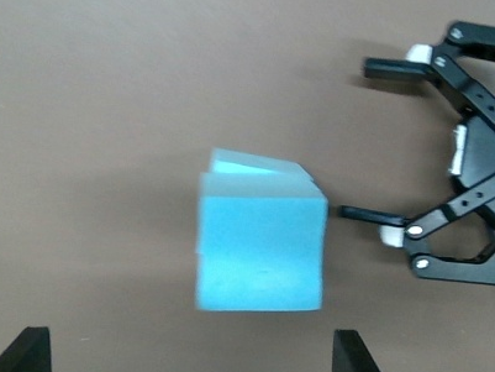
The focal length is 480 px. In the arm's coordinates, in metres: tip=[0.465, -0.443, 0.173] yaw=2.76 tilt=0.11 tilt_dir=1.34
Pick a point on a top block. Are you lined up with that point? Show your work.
Top block: at (262, 255)
Going straight down, the gripper lands at: (199, 264)
Offset right in the image ≈ 0.030 m
Offset up in the image ≈ 0.004 m
Image right, in the arm's axes = (cos(yaw), sin(yaw)) = (cos(2.76), sin(2.76)) = (-0.928, 0.372)
Image up, in the arm's axes = (-sin(yaw), cos(yaw)) = (-0.372, -0.928)
Move = offset right * image right + offset up * image up = 0.030 * (-0.928, 0.372) + 0.004 * (-0.372, -0.928) = (-0.029, 0.007) m
Goal = tip + move = (0.465, -0.443) + (-0.029, 0.007) = (0.436, -0.436) m
Distance to move = sqrt((-0.029)^2 + 0.007^2) = 0.030 m
Lined up (within 0.02 m)? 0.030 >= 0.02, so no
